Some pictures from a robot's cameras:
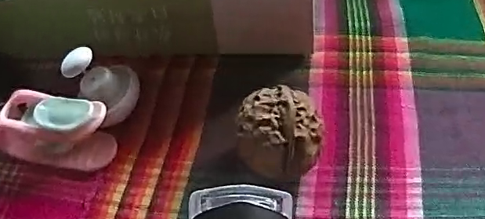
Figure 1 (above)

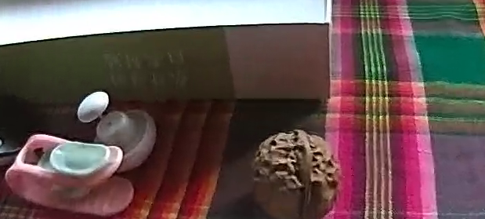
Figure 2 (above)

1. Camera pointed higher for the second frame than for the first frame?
yes
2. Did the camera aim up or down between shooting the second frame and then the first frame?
down
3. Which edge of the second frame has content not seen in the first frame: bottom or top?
top
